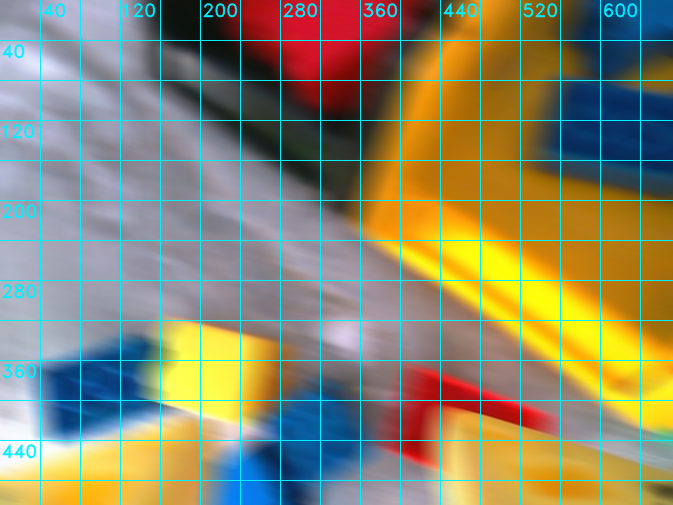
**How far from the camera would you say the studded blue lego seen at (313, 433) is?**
18.0cm.

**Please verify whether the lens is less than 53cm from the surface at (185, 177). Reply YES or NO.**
YES.

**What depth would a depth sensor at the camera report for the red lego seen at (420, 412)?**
17.4cm.

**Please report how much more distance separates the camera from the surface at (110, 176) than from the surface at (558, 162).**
5.2cm.

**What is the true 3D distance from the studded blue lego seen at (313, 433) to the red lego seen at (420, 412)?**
4.0cm.

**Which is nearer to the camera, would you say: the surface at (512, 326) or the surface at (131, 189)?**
The surface at (512, 326).

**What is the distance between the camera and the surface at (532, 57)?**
21.1cm.

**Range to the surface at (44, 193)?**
24.3cm.

